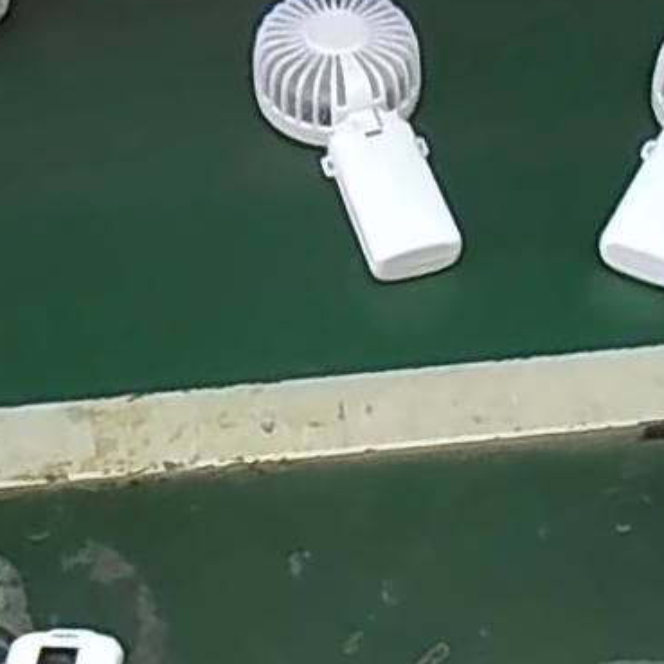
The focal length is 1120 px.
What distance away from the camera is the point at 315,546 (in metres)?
0.443

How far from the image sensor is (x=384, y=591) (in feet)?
1.412

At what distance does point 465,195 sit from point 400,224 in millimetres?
56

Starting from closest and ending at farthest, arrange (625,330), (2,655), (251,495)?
(2,655), (251,495), (625,330)

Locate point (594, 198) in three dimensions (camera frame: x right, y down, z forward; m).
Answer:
(0.132, -0.067, 0.555)

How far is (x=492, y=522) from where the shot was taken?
0.442 meters

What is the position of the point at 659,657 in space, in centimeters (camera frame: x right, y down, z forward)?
(12.2, 12.1, 40.9)

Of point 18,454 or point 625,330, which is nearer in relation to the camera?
point 18,454

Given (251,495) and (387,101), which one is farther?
(387,101)

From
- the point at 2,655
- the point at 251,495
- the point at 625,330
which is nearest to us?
the point at 2,655

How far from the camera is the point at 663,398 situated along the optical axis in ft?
1.554

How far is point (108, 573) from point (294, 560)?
2.85 inches

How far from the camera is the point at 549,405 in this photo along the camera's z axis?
472 millimetres

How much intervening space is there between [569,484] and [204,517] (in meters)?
0.149

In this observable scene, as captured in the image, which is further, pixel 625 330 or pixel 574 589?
pixel 625 330

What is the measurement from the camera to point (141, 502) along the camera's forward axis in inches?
18.16

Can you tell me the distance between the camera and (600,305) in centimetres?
54.8

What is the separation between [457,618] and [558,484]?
71 millimetres

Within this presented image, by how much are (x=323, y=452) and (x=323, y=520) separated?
0.102 feet

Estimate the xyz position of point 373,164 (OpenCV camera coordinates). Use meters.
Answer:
(0.020, -0.082, 0.547)

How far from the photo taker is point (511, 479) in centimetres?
45.4

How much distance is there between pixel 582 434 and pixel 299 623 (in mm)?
142

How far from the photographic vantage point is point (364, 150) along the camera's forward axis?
1.810 ft
